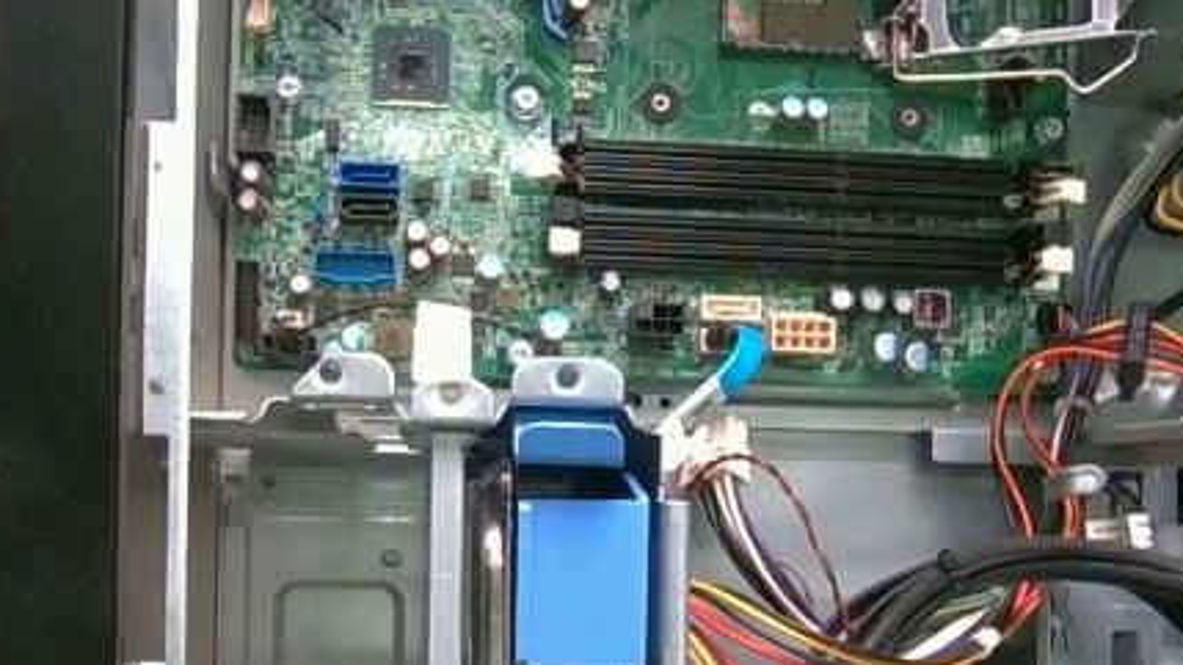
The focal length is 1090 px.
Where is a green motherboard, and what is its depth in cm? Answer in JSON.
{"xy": [561, 89], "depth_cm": 31.4}
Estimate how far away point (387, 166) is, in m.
0.30
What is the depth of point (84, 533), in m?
0.15
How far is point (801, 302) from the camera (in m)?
0.32
